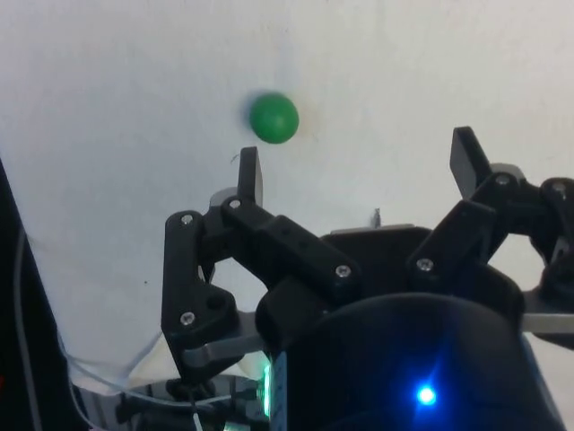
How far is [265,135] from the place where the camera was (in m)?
0.470

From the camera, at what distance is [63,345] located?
73.1cm

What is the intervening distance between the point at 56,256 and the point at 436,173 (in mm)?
426

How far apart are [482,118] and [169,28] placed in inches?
11.27

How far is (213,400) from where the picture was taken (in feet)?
2.610

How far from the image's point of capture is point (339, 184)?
1.814 ft

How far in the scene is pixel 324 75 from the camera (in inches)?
18.73

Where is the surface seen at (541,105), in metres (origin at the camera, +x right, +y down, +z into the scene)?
(0.227, -0.107, 0.494)

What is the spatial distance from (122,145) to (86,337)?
0.314 meters

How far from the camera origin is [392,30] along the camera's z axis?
17.69 inches

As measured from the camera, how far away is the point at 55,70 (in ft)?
1.557

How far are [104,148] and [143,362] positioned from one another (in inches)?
13.01

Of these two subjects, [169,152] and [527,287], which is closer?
[169,152]

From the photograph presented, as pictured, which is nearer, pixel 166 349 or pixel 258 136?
pixel 258 136

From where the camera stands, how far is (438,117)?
0.502 meters

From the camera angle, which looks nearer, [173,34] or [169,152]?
[173,34]

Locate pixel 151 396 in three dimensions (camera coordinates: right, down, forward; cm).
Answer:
(-20.1, 25.0, 80.4)
